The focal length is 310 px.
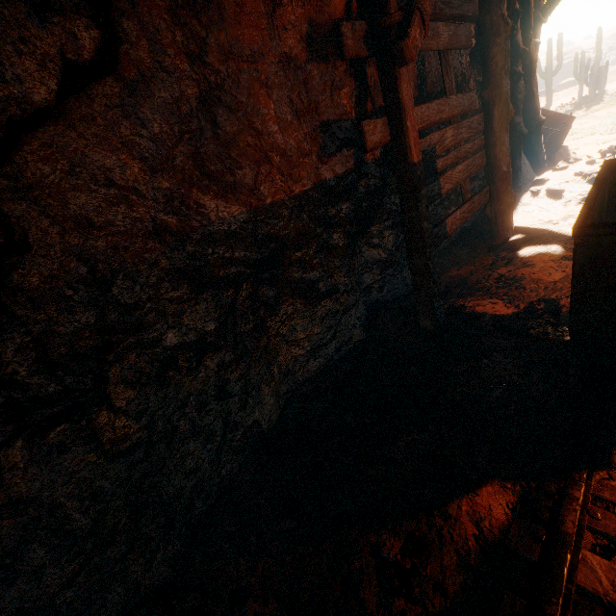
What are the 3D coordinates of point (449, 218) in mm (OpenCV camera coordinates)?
(1847, -1171, 4008)

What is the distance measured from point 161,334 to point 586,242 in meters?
2.71

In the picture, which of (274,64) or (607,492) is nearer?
(607,492)

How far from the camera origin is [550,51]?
20.4 metres

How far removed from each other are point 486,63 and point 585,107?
22491 mm

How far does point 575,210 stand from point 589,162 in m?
2.74

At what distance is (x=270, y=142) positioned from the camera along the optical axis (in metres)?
2.47

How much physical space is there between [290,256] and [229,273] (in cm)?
67

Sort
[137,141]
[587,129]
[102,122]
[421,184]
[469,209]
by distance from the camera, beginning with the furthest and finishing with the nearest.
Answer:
1. [587,129]
2. [469,209]
3. [421,184]
4. [137,141]
5. [102,122]

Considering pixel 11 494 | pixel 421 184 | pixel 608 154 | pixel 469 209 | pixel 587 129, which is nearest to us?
pixel 11 494

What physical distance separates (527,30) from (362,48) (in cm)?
553

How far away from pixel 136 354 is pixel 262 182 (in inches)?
65.1

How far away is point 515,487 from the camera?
1936 mm

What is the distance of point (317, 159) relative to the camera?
295 centimetres

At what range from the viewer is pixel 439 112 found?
3508 mm

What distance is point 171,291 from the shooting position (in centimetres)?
229

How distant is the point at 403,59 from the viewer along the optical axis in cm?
251

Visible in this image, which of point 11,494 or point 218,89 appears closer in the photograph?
point 11,494

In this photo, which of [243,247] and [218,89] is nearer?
[218,89]

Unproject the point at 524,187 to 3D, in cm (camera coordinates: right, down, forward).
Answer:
(462, -258, 659)

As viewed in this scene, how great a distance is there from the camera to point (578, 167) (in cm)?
679

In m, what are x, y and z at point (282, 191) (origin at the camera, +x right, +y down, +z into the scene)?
(-0.22, -1.02, 2.70)

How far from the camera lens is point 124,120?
187cm
